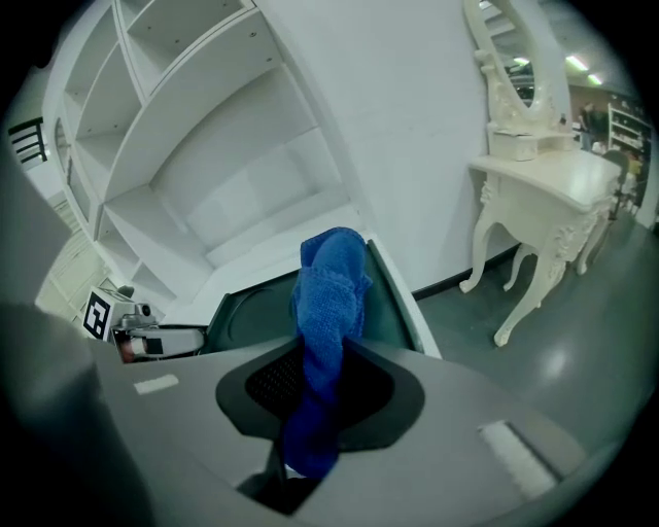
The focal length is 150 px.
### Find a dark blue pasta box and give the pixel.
I can't answer that: there isn't a dark blue pasta box in the photo.

### Tell me if the point at (x=251, y=358) is farther away than the cloth. Write 1 for yes and 0 for no.
0

### Locate any box and estimate the distance from the camera (cm).
(x=246, y=308), 19.7 centimeters

